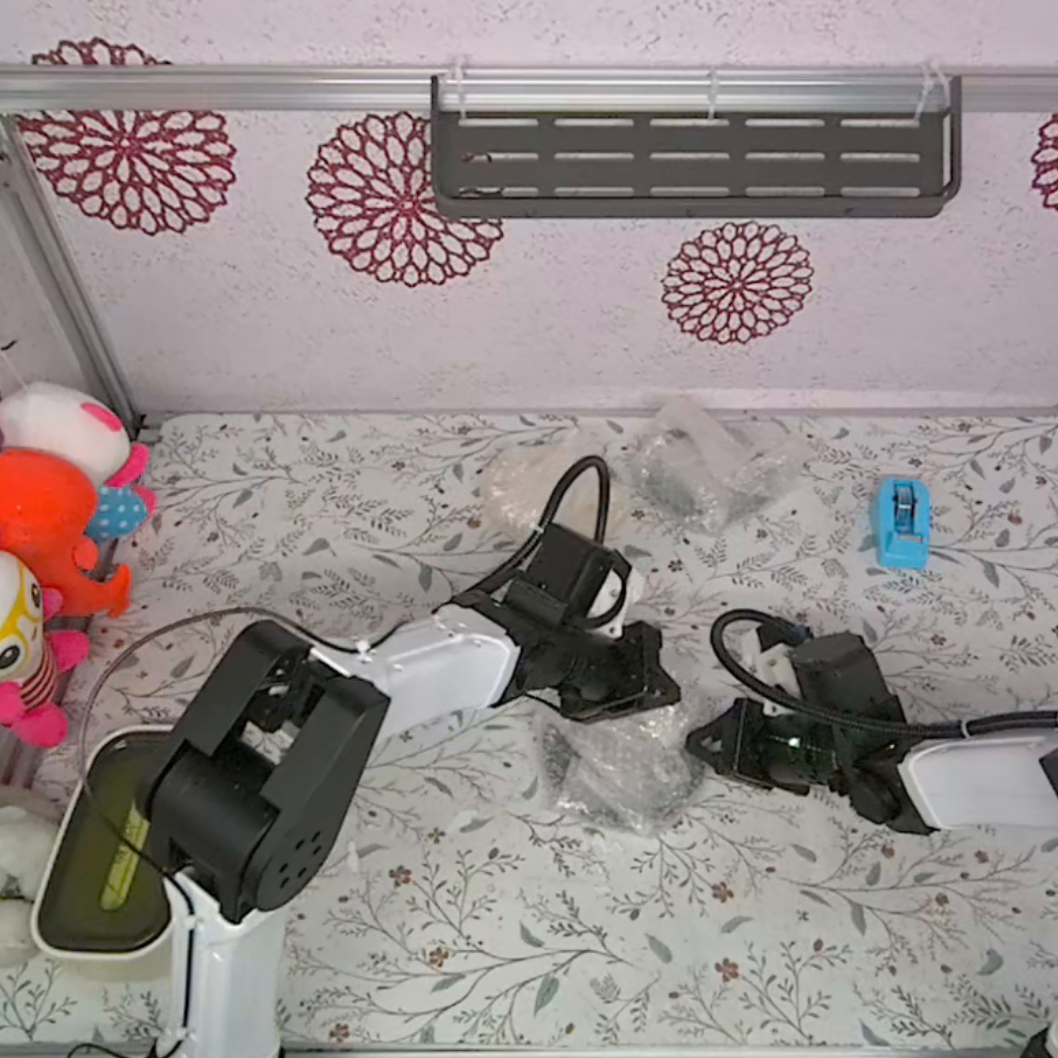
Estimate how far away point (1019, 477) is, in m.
1.188
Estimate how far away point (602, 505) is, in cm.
90.1
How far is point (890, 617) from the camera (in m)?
1.059
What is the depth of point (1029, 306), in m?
1.168
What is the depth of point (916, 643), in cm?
104.2
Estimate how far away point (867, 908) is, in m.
0.872
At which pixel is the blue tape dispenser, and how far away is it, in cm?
(904, 509), 109.8 cm
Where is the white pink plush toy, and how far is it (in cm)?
(73, 424), 96.3 cm
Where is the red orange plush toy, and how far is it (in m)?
(28, 505), 0.904 m
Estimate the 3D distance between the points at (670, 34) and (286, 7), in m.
0.344
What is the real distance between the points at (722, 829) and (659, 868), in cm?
6.9
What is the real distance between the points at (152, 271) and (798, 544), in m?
0.772
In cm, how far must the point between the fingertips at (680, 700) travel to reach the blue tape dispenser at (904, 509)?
35.5
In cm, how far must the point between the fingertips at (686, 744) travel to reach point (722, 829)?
8.2
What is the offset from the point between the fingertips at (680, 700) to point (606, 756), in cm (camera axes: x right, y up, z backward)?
-6.9, -4.4, 3.1
